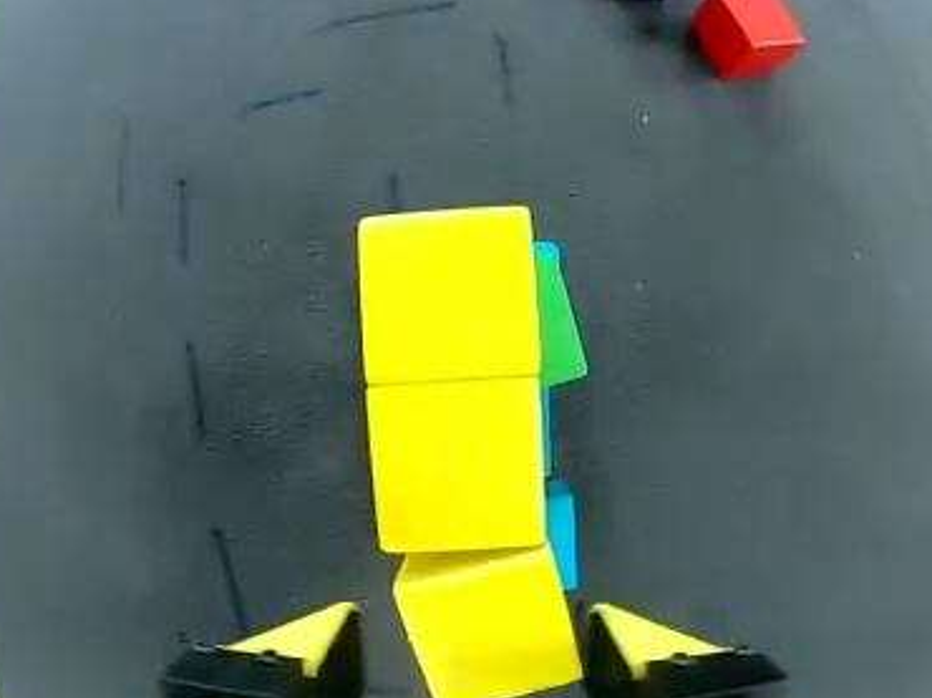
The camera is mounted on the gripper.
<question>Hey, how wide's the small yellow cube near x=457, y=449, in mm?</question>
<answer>roughly 29mm</answer>
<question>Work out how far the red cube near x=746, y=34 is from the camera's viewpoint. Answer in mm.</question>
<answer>roughly 138mm</answer>
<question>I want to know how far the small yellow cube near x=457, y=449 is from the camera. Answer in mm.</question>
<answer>roughly 91mm</answer>
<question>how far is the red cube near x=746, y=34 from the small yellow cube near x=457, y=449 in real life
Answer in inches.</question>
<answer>roughly 7.2in</answer>
